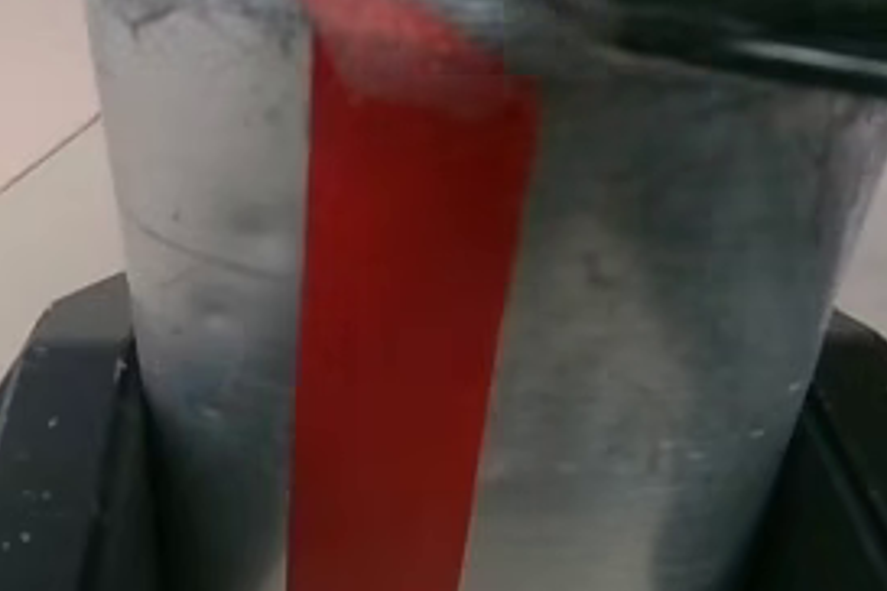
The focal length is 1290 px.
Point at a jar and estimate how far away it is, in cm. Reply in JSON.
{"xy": [459, 423], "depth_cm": 6.1}
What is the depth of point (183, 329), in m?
0.07
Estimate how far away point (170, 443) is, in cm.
7.4
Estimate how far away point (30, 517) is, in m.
0.07
